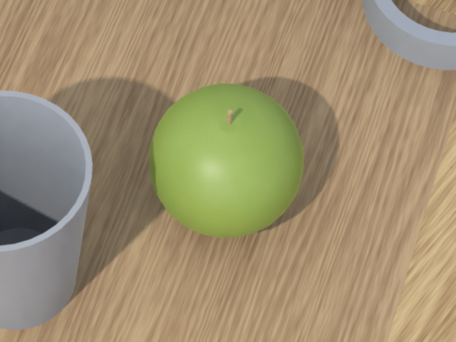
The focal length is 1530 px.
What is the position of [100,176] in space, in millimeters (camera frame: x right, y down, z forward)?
(-69, 3, 830)

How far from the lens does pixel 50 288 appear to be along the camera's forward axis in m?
0.74

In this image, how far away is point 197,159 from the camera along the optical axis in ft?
2.49

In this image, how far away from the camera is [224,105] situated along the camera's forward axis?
0.77 m

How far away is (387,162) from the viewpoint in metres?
0.84

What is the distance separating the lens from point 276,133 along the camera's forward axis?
0.77 metres

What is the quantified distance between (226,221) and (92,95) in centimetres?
13.3

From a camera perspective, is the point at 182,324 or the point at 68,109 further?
the point at 68,109

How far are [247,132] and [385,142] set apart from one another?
0.12m

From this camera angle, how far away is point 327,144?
2.774ft

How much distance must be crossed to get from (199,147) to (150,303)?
9.1 cm

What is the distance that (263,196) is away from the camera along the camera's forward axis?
0.76 m

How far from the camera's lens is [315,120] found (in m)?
0.85

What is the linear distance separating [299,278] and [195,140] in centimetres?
9.9

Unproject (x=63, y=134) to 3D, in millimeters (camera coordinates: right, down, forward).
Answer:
(-78, -17, 726)

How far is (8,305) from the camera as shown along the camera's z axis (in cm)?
74.7

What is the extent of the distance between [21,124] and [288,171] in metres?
0.14

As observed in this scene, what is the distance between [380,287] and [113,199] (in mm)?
150

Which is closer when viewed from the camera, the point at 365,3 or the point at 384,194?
the point at 384,194

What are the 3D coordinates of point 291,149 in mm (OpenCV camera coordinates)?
(32, -11, 773)

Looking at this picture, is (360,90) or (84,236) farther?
(360,90)
